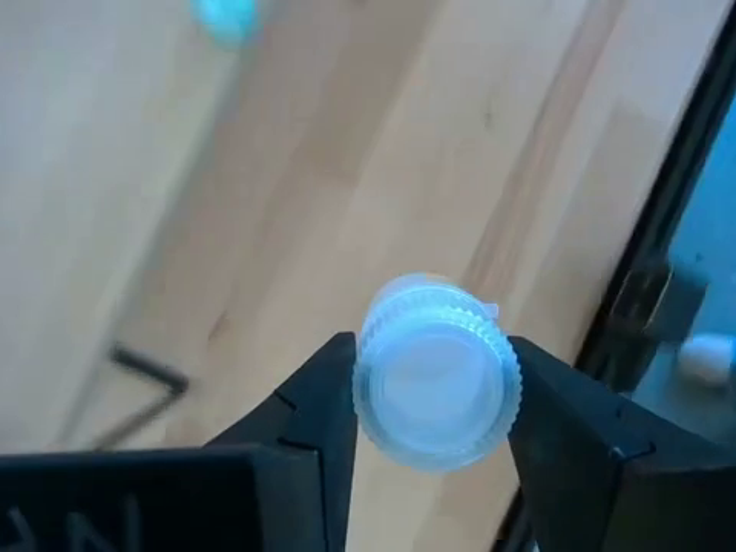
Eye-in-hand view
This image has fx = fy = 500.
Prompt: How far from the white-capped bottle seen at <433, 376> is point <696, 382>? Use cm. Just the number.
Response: 131.5

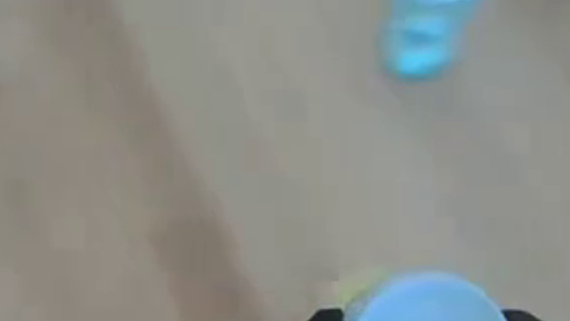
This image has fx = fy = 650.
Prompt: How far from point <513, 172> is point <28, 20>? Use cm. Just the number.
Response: 29.8

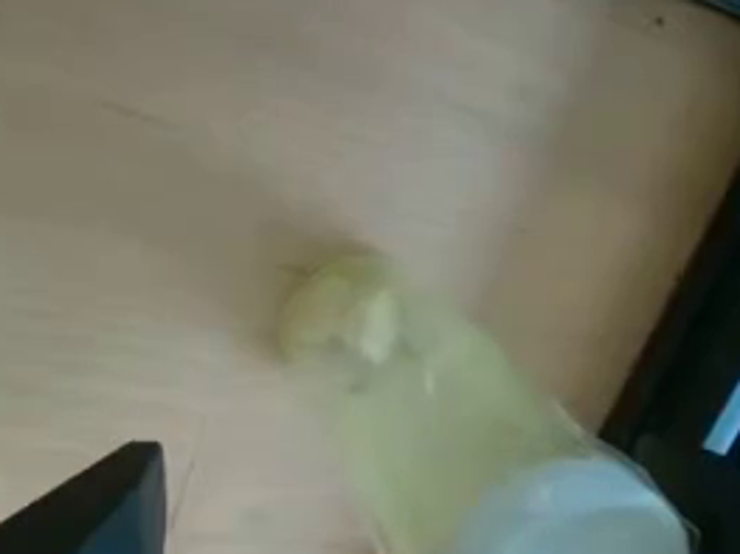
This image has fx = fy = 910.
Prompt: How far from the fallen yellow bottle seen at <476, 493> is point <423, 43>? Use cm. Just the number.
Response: 6.6

